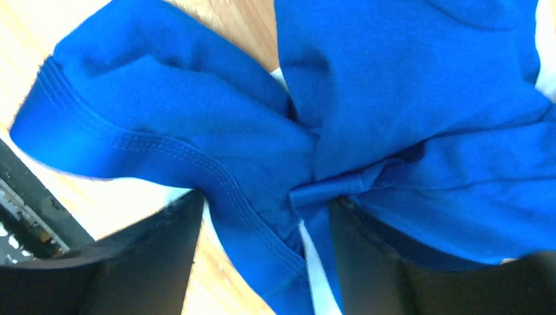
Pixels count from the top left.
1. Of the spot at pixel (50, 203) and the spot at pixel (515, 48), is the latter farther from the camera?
no
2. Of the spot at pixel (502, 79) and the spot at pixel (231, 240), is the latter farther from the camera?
yes
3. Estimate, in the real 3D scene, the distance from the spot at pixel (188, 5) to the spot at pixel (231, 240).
10.2 centimeters
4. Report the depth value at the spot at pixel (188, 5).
12.5 centimeters
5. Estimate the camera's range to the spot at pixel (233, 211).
13.7 centimeters
